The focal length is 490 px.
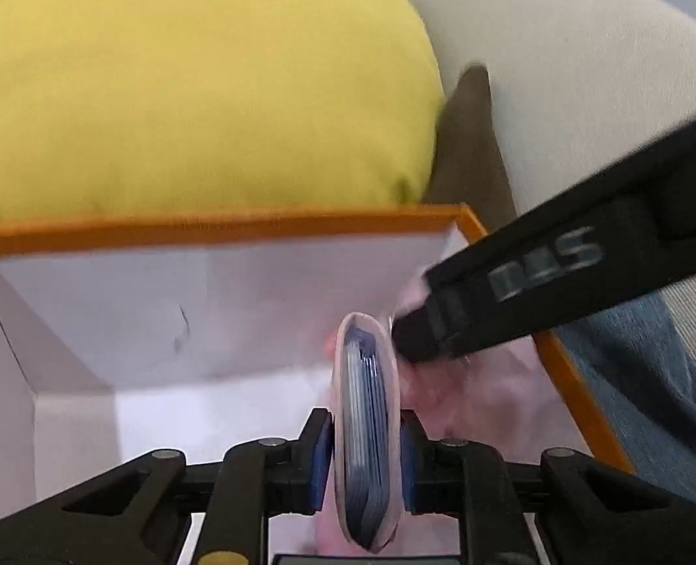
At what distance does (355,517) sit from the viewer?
11.7cm

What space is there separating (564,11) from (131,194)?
1.333ft

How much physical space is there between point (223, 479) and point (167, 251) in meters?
0.113

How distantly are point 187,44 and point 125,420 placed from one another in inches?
9.86

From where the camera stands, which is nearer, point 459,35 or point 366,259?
point 366,259

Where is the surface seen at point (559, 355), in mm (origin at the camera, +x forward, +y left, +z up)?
(175, -81, -27)

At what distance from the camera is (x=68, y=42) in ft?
0.902

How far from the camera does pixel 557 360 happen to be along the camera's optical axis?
175mm

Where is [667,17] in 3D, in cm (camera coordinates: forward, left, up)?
(30.2, -26.6, 23.1)

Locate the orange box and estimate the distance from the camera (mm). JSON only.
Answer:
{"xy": [209, 228], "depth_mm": 176}

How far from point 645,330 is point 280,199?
245 mm

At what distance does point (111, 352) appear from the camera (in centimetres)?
20.6

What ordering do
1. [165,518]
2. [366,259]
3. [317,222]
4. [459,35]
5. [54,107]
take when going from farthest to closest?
[459,35]
[54,107]
[366,259]
[317,222]
[165,518]

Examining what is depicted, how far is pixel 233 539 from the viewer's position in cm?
6.6

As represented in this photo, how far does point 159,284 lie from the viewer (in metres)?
0.186

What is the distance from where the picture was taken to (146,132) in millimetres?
288

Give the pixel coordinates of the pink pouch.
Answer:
(366, 432)

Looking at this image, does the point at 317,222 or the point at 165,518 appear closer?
the point at 165,518

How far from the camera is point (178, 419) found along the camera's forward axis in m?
0.231
